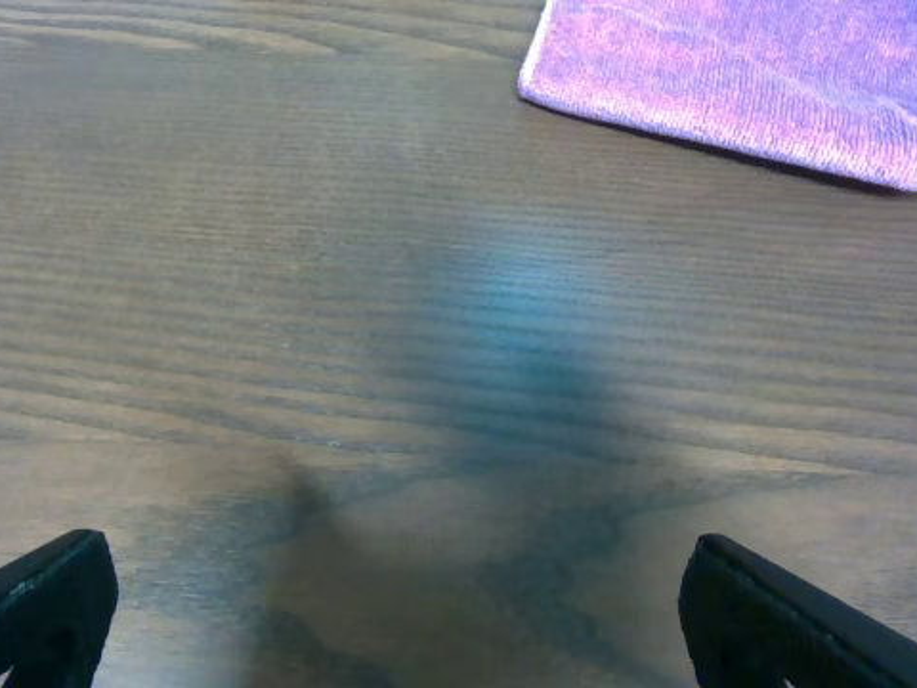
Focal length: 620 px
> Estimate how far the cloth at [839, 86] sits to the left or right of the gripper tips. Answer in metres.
right 0.183 m
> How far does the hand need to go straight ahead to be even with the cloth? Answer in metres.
about 0.203 m
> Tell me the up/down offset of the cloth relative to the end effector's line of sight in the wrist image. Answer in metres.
up 0.056 m
